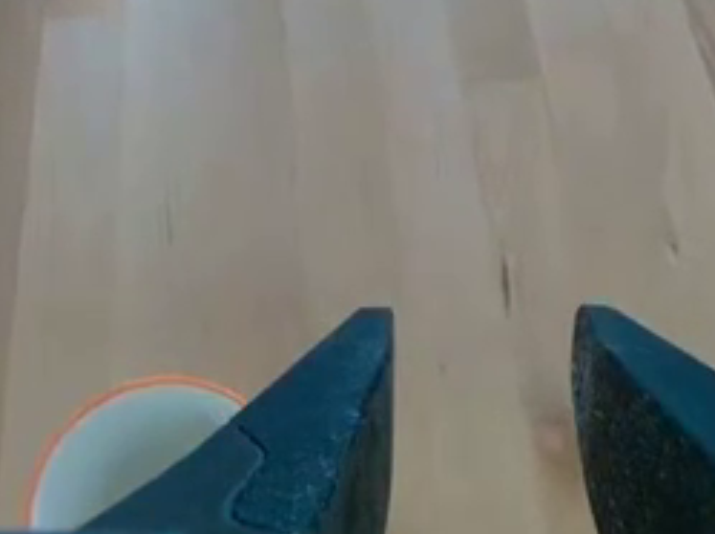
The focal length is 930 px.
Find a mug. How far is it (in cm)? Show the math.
Location: (150, 417)
Opposite edges: (30, 501), (209, 382)
Apparent size = sqrt((209 - 30)^2 + (501 - 382)^2) = 215 px
True size: about 6.8 cm
Distance = focal length * true size / apparent size = 930 * 6.8 / 215 = 29.4 cm
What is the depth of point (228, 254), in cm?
46.6
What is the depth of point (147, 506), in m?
0.061
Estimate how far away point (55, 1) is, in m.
0.552
